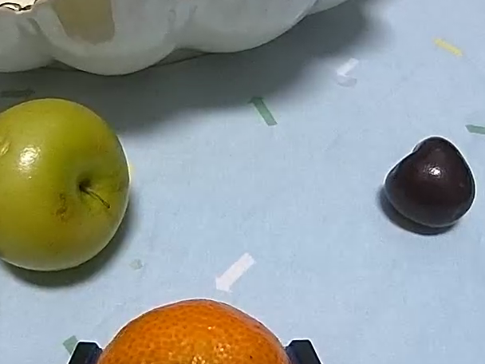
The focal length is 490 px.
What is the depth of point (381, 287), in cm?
13.7
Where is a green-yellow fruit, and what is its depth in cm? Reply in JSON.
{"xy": [45, 170], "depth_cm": 11.6}
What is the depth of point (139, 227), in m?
0.152
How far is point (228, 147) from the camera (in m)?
0.170
